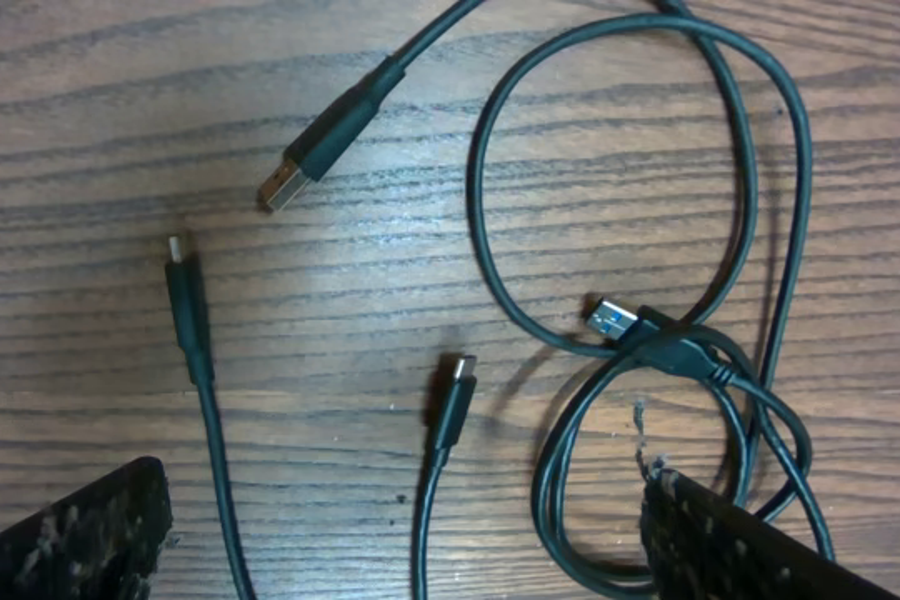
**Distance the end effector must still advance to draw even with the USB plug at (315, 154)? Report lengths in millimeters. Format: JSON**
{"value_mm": 70}

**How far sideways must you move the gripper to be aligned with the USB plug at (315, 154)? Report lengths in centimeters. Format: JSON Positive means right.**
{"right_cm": -2.4}

